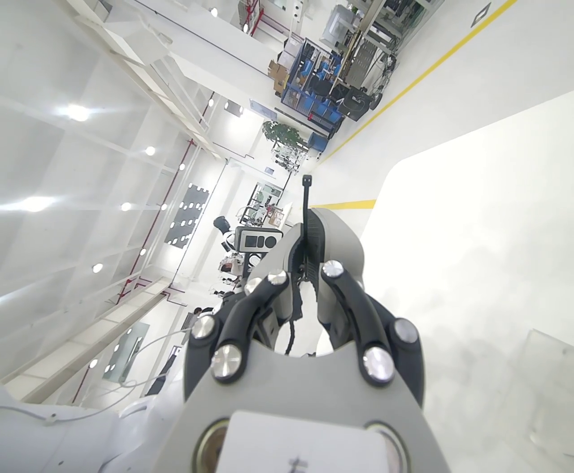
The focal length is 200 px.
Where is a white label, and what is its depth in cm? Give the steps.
Position in the image: (305, 441)
Opposite edges: (223, 442), (393, 442)
Size in the image = 393 - 223 = 170 px
True size ≈ 3.8 cm
Depth = focal length * true size / size in the image = 200 * 3.8 / 170 = 4.5 cm
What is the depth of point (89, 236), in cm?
450.4
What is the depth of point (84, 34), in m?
3.096
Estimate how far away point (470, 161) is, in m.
0.352
